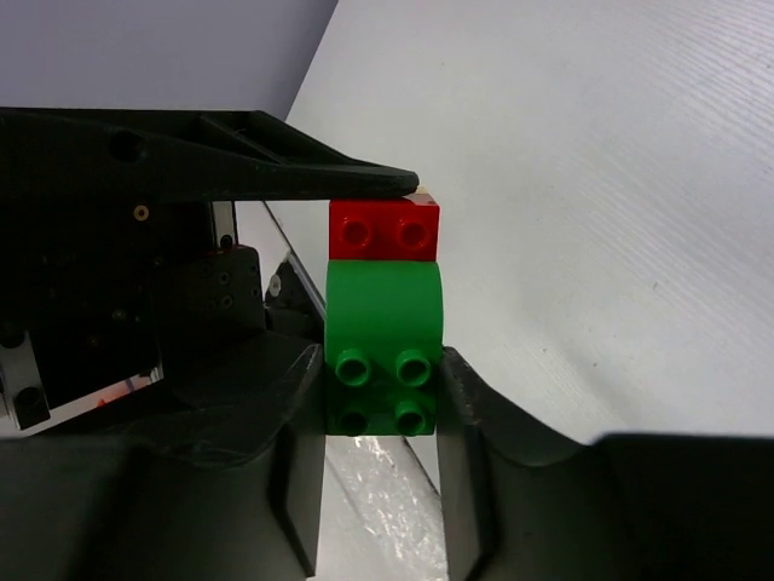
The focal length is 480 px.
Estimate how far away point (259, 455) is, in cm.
6.7
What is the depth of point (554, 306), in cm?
36.2
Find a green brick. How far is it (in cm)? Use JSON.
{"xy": [385, 303], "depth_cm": 12.9}
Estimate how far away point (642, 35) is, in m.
0.323
